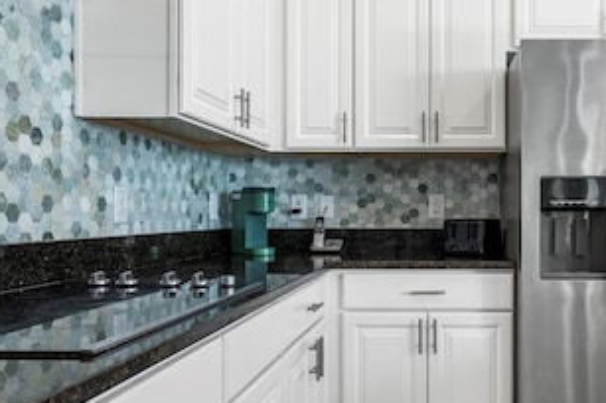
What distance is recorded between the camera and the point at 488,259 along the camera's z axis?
282cm

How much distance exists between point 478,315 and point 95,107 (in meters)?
1.59

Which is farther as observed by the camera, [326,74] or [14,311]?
[326,74]

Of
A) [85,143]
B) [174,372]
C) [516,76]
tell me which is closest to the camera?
[174,372]

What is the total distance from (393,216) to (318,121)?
61cm

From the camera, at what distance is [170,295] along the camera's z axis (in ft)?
5.05

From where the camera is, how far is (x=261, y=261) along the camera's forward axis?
9.15 ft

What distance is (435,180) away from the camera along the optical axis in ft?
10.6

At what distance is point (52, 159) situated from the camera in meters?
1.91

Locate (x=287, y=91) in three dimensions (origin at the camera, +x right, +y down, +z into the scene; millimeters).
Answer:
(-55, -492, 3061)

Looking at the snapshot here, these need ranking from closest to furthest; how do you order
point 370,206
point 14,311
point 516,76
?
point 14,311, point 516,76, point 370,206

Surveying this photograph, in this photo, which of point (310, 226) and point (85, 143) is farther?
point (310, 226)

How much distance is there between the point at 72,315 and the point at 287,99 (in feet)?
6.28

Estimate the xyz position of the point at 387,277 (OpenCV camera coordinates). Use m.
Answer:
(0.35, 0.31, 2.68)

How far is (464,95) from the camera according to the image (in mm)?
2902

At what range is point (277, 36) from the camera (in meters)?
3.06

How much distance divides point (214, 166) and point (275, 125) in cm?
36

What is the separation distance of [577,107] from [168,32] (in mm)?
1470

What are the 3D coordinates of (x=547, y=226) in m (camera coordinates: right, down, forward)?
(0.95, 0.09, 2.44)

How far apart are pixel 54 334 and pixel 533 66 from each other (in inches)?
77.6

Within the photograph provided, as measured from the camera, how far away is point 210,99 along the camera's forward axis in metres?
2.20

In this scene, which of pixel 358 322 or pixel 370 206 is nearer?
pixel 358 322

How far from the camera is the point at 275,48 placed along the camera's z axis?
3.05 metres
